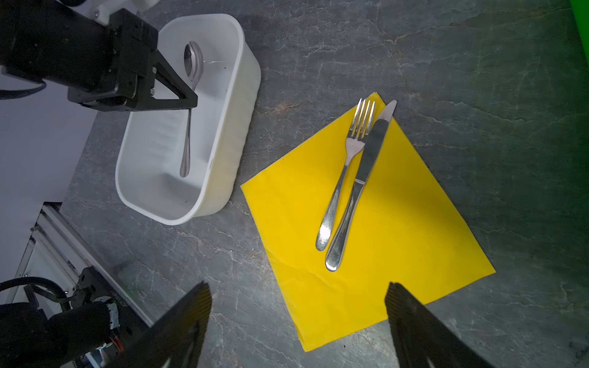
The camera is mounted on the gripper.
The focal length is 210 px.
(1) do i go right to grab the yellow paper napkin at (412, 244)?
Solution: yes
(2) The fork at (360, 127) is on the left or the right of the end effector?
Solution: Right, I think.
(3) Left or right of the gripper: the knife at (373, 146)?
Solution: I'd say right.
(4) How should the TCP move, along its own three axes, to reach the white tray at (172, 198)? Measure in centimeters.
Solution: Move the gripper 18.4 centimeters to the left, 7.9 centimeters down and 20.4 centimeters forward.
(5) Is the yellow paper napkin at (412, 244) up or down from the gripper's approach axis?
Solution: Move the gripper down.
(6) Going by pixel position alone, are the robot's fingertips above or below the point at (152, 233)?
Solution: The robot's fingertips appear below the point at (152, 233) in the picture.
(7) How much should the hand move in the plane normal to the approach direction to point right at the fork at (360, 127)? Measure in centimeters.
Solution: Aligning the claw with the fork at (360, 127) in the gripper's own frame takes 7.6 centimeters to the right and 2.8 centimeters up.
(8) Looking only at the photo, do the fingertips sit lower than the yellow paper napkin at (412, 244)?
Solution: Yes.
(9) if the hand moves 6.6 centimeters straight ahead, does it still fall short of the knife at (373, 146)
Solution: yes
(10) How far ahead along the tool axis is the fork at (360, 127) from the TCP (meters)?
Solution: Close to 0.175 meters.
